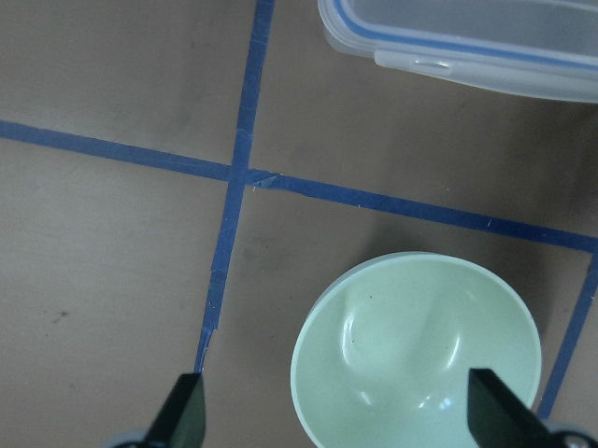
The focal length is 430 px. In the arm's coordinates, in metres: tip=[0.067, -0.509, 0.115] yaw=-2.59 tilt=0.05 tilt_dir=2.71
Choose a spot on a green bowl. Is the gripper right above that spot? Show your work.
Green bowl: at (391, 340)
Going straight down, the gripper lands at: (320, 315)
Offset right in the image ≈ 0.049 m
Offset up in the image ≈ -0.038 m
Image right, in the arm's axes = (cos(yaw), sin(yaw)) = (cos(-2.59), sin(-2.59)) = (-0.852, -0.524)
Image up, in the arm's axes = (-sin(yaw), cos(yaw)) = (0.524, -0.852)
Move = offset right · image right + offset up · image up = 0.049 · (-0.852, -0.524) + (-0.038) · (0.524, -0.852) = (-0.062, 0.007) m
Target = tip + move = (0.067, -0.509) + (-0.062, 0.007) = (0.005, -0.502) m
Distance to move = √((-0.062)² + 0.007²) = 0.062 m
Lined up (within 0.02 m)? 0.062 ≥ 0.02, so no
